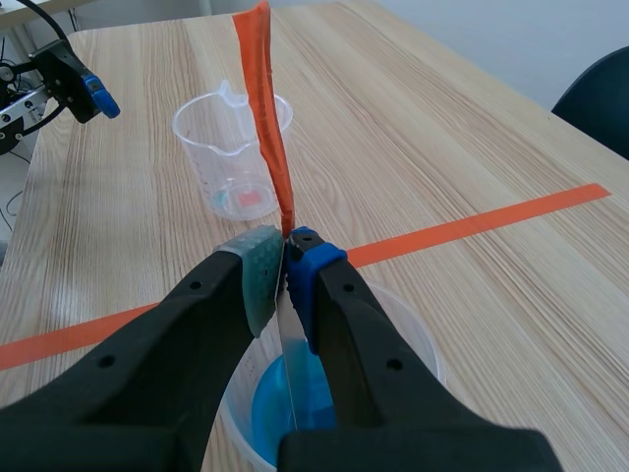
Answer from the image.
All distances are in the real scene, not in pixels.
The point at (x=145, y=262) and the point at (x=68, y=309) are 0.063 meters apart.
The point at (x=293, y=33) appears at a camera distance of 0.661 meters.
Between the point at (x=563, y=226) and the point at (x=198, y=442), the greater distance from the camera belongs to the point at (x=563, y=226).
